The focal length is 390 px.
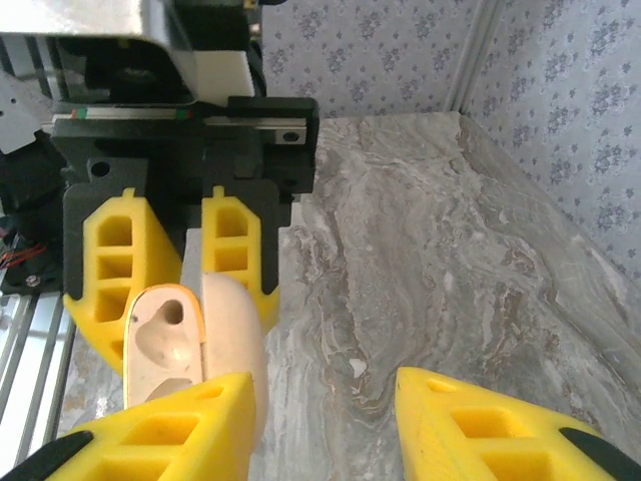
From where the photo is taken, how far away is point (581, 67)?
0.577 m

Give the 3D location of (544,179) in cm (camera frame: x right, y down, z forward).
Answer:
(38.2, -10.3, 66.8)

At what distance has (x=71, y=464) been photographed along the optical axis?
0.185ft

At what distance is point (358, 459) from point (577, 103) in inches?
23.26

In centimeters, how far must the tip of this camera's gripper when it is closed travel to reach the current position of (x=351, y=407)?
32.5

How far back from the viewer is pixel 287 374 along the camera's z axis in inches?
16.11

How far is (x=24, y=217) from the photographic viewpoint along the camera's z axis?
454mm

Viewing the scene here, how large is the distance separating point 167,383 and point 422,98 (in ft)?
2.861

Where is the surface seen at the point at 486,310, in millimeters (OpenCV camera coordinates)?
(204, 87, 485)

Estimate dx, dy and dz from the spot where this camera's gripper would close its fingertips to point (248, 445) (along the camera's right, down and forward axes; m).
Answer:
(-0.018, 0.010, -0.006)

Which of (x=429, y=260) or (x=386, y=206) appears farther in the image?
(x=386, y=206)

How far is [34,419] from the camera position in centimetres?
36.1

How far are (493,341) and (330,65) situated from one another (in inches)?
22.76

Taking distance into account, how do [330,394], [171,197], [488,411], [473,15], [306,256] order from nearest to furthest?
[488,411] → [171,197] → [330,394] → [306,256] → [473,15]

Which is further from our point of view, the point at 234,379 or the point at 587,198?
the point at 587,198

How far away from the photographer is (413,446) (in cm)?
7.9

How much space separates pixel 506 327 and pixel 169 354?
0.455 metres

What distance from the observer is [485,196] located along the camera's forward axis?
2.121ft

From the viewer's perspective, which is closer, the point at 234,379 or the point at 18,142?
the point at 234,379

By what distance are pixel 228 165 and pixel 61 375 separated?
0.382m

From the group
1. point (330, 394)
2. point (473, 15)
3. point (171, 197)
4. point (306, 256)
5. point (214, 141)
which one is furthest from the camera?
point (473, 15)

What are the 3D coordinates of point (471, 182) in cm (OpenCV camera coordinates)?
(25.6, -9.8, 67.1)

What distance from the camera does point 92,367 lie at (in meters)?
0.398

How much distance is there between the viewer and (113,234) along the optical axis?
131 mm

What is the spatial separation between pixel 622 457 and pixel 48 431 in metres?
0.444

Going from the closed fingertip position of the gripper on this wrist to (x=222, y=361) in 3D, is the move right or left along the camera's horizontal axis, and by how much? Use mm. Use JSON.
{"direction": "left", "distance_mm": 27}

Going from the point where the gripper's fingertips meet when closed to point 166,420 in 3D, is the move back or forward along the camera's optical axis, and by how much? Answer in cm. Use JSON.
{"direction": "back", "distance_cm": 2.2}
